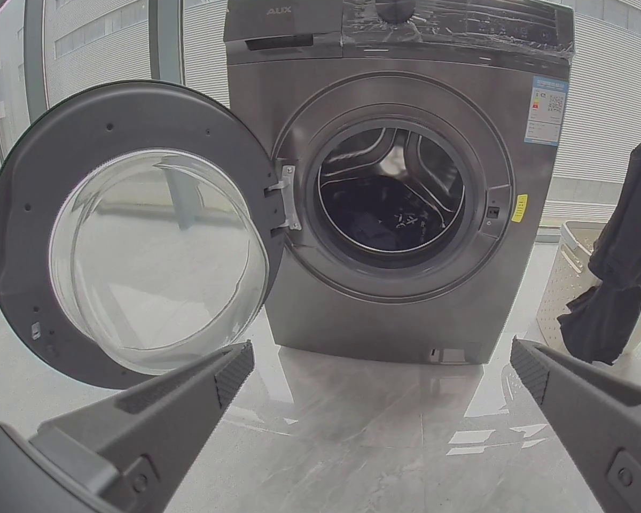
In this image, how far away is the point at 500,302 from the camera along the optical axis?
0.528 metres

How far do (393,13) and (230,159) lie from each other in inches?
12.54

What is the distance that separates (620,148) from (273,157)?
1.605 metres

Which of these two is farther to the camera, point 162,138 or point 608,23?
point 608,23

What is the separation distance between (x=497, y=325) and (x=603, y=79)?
1246 mm

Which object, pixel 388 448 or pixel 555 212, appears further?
pixel 555 212

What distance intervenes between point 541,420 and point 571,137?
118.3 centimetres

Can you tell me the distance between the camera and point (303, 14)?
327 mm

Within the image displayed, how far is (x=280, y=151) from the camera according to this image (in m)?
0.479

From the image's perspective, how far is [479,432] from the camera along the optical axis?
0.528m

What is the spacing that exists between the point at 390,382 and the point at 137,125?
28.87 inches

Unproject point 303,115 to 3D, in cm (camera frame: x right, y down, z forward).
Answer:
(-3.6, -23.2, 42.9)

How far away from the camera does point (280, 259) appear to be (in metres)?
0.535

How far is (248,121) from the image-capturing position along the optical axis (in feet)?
1.507

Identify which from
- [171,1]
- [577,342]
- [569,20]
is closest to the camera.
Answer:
[569,20]

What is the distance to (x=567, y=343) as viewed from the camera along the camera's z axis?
50.9cm

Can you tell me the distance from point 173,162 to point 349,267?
1.247 ft

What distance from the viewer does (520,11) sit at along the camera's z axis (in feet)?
0.764

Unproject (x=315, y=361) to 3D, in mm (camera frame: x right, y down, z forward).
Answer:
(-18, 289, 765)

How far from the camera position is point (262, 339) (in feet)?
2.758

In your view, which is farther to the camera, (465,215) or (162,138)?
(465,215)

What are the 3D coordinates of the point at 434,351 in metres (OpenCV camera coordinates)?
(0.276, 0.249, 0.659)

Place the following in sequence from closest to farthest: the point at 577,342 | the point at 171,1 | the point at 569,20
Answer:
the point at 569,20
the point at 577,342
the point at 171,1
